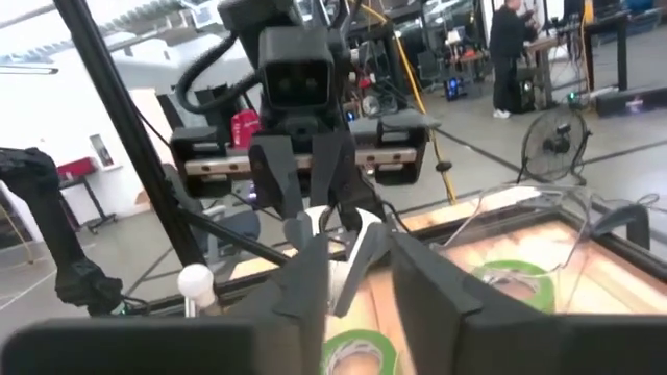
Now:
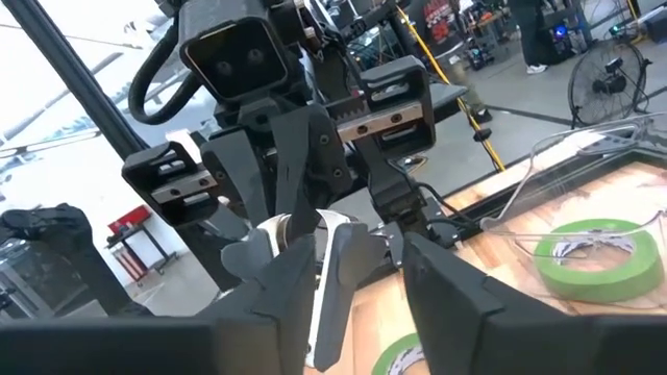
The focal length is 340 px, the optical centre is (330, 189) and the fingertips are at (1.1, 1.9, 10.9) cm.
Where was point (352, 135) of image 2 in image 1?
[362, 160]
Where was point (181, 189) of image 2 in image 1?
[212, 167]
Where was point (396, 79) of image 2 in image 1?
[404, 129]
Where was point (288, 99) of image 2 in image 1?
[322, 120]
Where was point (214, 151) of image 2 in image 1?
[261, 146]
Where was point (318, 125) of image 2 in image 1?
[347, 148]
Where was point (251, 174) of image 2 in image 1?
[289, 171]
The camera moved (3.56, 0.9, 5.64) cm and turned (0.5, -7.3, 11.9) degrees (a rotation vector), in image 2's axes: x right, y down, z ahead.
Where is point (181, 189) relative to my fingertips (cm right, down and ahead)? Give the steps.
Same point in image 1: (212, 167)
Lens distortion: small
With the camera's turn undone = (212, 167) rotated by (-0.5, 7.3, -11.9) degrees = (257, 190)
Shift in x = 257 - 181 = 76 px
Pixels from centre = 257 - 330 = -73 px
Depth = (focal length * move right - pixels from centre * move ahead) / shift = (340 * 3.56 - (-73) * 5.64) / 76 = (1210.4 - (-411.72)) / 76 = 1622.12 / 76 = 21.3 cm
Right of the camera = (x - centre x) * depth / focal length = (181 - 330) * 21.3 / 340 = -9.3 cm
Down from the camera = (y - centre y) * depth / focal length = (189 - 189) * 21.3 / 340 = 0.0 cm
Offset = (right, down, depth) - fingertips = (-9.3, 0.0, 21.3) - (1.1, 1.9, 10.9) = (-10.4, -1.9, 10.4) cm
Would the fingertips close on that exact spot? no
